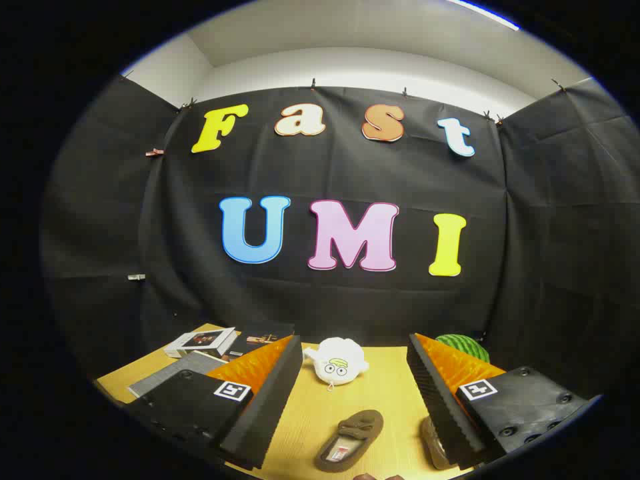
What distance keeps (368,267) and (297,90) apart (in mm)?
1117

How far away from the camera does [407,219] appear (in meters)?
0.856

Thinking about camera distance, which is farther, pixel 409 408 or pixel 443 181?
pixel 443 181

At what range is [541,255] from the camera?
0.593m

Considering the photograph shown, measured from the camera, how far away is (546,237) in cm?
57.3

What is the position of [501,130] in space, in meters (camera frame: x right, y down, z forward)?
(1.033, -0.801, 0.810)

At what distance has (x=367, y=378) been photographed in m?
0.516

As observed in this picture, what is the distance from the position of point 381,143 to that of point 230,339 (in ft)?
3.491

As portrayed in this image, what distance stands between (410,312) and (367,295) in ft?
0.704

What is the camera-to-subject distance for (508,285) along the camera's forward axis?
2.526 feet

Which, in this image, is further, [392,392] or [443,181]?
[443,181]

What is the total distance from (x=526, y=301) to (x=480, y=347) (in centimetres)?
57.1

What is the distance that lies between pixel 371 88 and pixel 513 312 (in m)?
1.561

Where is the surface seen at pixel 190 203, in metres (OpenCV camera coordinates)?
(-0.653, -0.208, 0.938)

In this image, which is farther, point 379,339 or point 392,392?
point 379,339

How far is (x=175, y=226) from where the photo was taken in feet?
3.056

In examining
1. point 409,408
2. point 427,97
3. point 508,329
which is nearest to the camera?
point 409,408

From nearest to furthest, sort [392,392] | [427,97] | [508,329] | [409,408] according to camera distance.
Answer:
1. [409,408]
2. [392,392]
3. [508,329]
4. [427,97]

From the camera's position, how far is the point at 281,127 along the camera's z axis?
2.986 ft

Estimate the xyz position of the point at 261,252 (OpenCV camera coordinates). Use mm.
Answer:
(-248, 57, 903)

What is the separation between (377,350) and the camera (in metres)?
0.691

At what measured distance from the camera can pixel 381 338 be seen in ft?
2.766

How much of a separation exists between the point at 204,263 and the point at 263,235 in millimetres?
335
